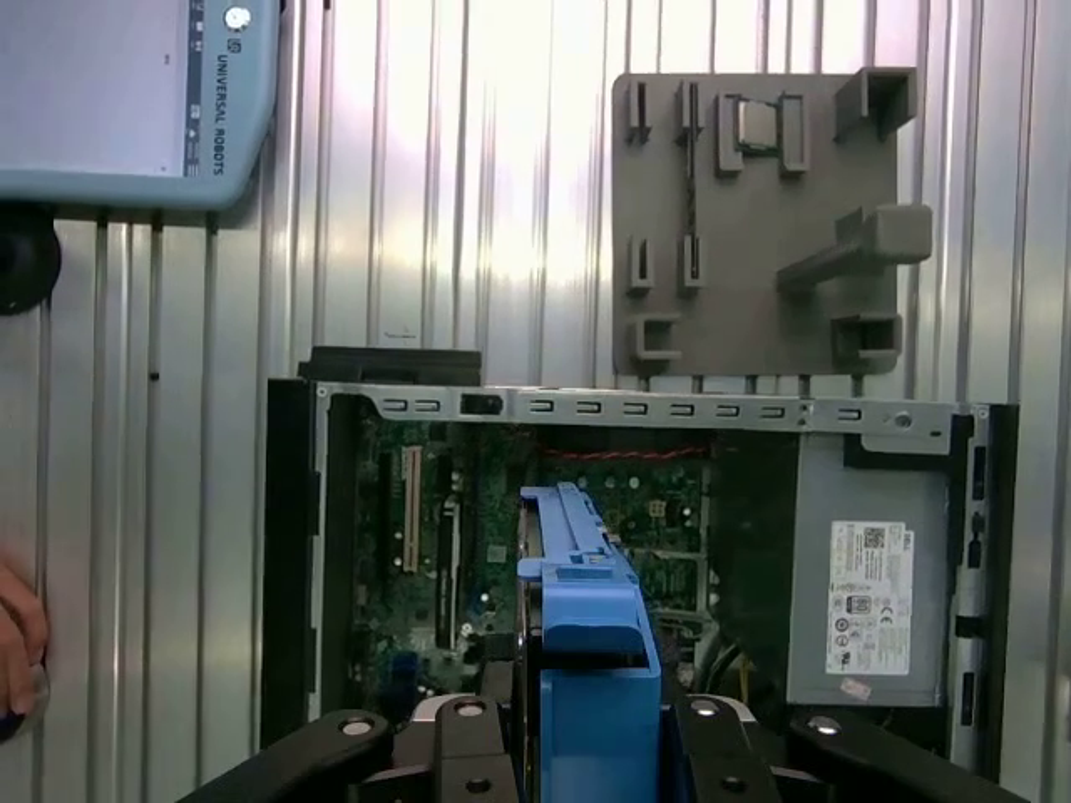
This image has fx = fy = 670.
To pick up the grey metal box, how wide is it across?
8.0 cm.

Whats the length of the grey metal box
12.0 cm.

